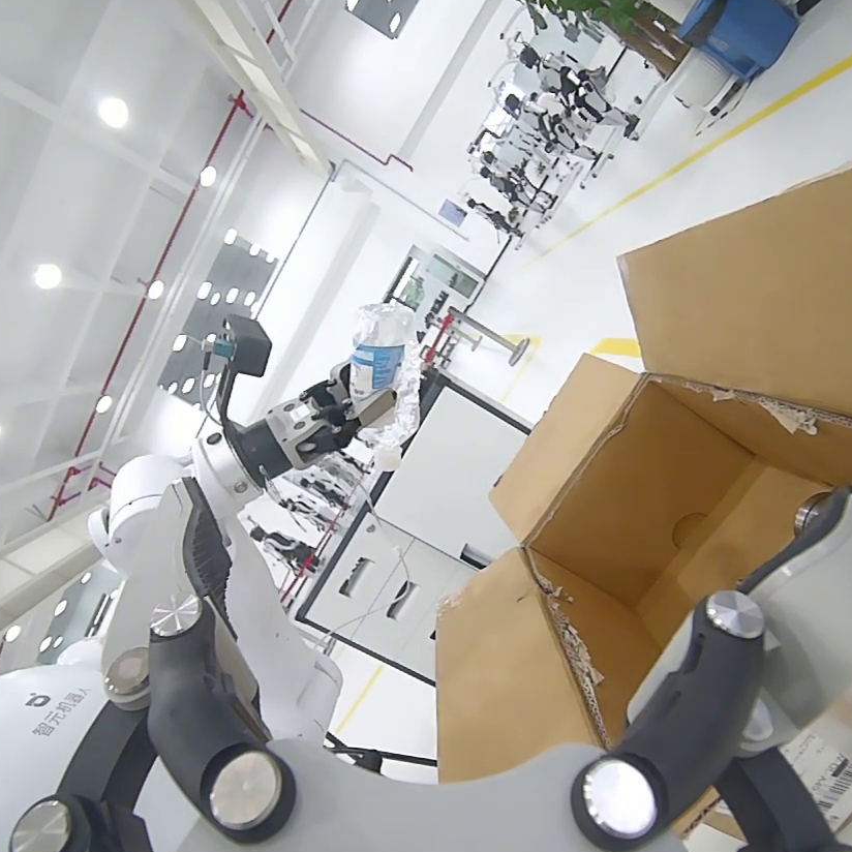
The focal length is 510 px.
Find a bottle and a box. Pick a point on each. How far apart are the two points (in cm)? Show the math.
Bottle: pixel (386, 358), depth ≈ 49.5 cm
Box: pixel (657, 487), depth ≈ 53.3 cm
Gap in the image plane ≈ 30.8 cm
Depth gap = 53.3 - 49.5 = 3.8 cm
Straight-line distance = √(gap in the image plane² + depth gap²) = √(30.8² + 3.8²) = 31.0 cm
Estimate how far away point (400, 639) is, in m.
1.045
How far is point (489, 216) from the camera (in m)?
4.851
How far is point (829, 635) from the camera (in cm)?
7.2
